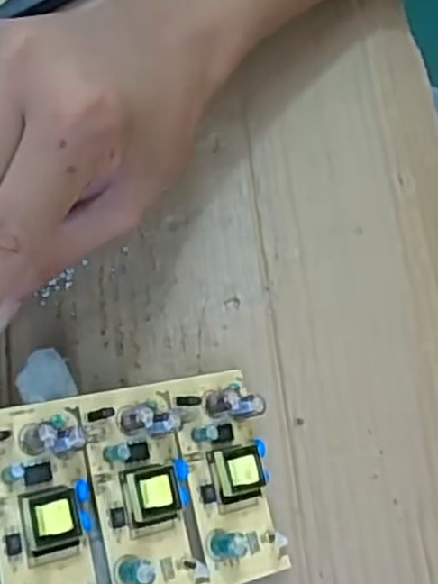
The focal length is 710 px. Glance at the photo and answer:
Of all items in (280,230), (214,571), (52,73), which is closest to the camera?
(52,73)

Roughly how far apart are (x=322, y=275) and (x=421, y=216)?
54mm

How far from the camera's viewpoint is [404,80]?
1.120ft

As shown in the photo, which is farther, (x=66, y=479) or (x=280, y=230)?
(x=280, y=230)

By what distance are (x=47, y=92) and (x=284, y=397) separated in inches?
6.30

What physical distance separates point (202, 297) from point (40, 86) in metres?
0.132

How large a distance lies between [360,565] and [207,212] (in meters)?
0.152

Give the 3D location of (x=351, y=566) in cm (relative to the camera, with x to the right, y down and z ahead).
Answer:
(4.8, 10.2, 28.5)

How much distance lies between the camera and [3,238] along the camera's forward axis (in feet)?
0.674

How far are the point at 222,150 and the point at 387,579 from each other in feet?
0.605

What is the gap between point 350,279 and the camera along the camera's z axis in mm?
310

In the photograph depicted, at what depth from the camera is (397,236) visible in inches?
12.52

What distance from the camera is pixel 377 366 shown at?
0.995 ft

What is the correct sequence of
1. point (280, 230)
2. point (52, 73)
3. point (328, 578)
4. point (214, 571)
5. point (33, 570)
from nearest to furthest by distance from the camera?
point (52, 73), point (33, 570), point (214, 571), point (328, 578), point (280, 230)

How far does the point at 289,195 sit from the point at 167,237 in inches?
2.25

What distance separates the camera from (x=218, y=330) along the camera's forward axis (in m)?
0.301

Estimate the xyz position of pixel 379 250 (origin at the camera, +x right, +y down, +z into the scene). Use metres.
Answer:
(0.068, -0.019, 0.315)

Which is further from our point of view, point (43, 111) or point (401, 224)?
point (401, 224)

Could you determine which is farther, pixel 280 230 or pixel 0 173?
pixel 280 230

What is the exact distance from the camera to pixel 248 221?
31.3 centimetres

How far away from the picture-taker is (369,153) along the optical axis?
326 mm

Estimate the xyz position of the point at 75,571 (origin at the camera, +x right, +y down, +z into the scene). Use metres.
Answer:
(-0.047, 0.089, 0.230)

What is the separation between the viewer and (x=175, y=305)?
0.987 feet
